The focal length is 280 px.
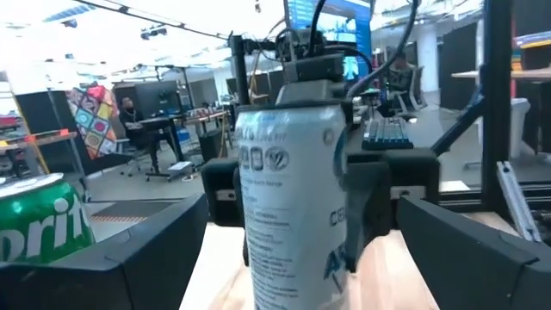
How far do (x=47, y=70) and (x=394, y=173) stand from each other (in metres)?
5.38

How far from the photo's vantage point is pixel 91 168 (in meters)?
4.62

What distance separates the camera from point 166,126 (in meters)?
4.10

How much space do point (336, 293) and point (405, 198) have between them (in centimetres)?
6.7

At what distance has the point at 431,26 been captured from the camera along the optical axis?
467.7 cm

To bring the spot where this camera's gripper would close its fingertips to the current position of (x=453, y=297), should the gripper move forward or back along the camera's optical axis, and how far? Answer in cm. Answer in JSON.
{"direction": "back", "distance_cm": 3.2}

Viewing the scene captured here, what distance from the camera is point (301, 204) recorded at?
12.6 cm

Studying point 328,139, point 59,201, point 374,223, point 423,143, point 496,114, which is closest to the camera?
point 328,139

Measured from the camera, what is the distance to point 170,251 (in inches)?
3.04

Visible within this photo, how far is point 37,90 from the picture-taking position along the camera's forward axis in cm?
398.7

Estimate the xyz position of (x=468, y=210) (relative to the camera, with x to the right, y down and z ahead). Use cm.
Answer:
(40.3, 11.2, 58.2)

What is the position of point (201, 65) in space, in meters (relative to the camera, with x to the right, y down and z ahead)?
(-1.346, -1.622, 4.922)

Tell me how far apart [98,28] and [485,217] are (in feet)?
17.91

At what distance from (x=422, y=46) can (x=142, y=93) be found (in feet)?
15.14

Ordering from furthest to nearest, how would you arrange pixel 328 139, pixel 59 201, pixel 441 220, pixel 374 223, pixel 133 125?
pixel 133 125 > pixel 59 201 > pixel 374 223 > pixel 328 139 > pixel 441 220

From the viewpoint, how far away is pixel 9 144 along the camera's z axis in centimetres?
318.9

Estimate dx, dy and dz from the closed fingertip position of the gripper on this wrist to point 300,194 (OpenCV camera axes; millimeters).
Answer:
(0, -3, 16)

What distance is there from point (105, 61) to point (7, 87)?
4.350 feet

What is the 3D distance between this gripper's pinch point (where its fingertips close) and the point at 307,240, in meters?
0.03

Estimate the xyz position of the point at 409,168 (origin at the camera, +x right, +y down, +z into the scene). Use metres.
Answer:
(0.093, 0.008, 0.197)

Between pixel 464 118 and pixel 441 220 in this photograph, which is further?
pixel 464 118

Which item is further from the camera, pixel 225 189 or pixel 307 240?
pixel 225 189

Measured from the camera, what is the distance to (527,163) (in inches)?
109.36

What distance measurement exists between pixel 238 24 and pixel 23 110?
3.43m

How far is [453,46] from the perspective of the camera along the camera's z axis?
13.384 ft

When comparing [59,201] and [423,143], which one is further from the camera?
[423,143]

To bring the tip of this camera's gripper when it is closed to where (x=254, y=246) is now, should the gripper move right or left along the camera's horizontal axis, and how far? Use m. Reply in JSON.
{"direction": "left", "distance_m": 0.022}
